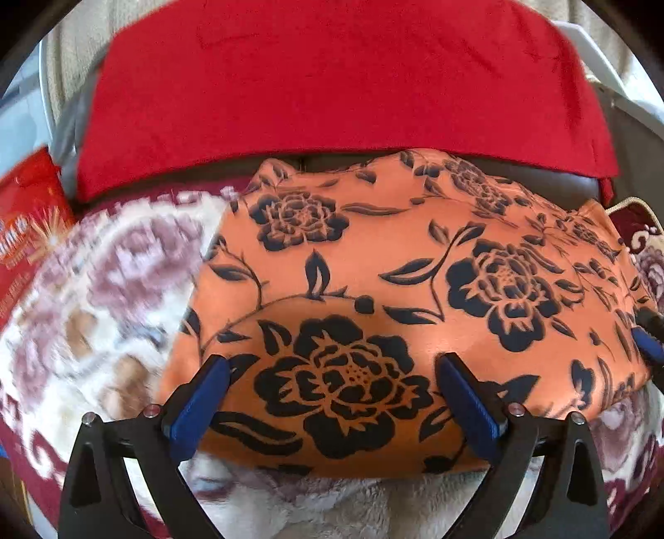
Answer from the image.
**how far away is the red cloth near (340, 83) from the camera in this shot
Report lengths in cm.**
around 28.7 cm

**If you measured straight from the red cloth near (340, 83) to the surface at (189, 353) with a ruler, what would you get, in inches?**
around 15.2 in

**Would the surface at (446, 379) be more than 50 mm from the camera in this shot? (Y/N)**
Y

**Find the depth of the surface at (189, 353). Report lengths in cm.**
around 12.1 cm

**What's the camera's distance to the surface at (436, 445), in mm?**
around 82 mm

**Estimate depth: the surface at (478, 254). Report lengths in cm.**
around 13.5 cm

